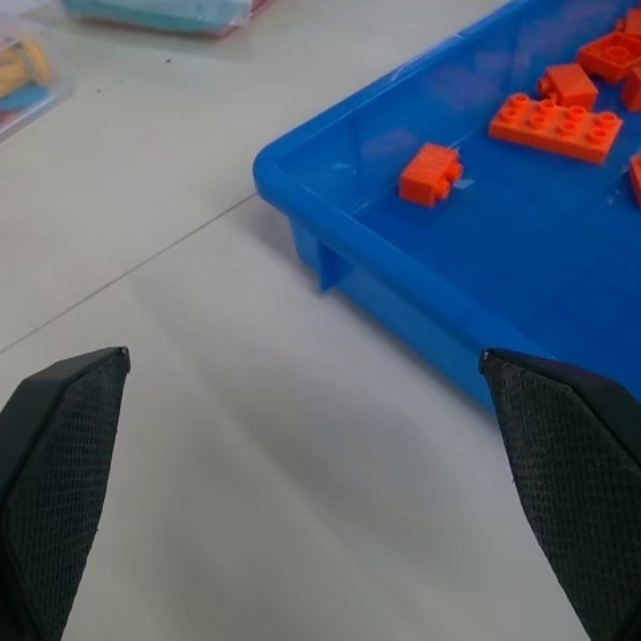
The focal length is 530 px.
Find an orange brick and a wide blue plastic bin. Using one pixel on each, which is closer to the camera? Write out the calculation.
Orange brick: pixel (580, 134), depth ≈ 27.4 cm
Wide blue plastic bin: pixel (541, 259), depth ≈ 24.0 cm
Comparison: 24.0 < 27.4
Closer to the camera: wide blue plastic bin
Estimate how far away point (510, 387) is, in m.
0.093
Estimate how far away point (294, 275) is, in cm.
25.6
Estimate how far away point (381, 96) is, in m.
0.243
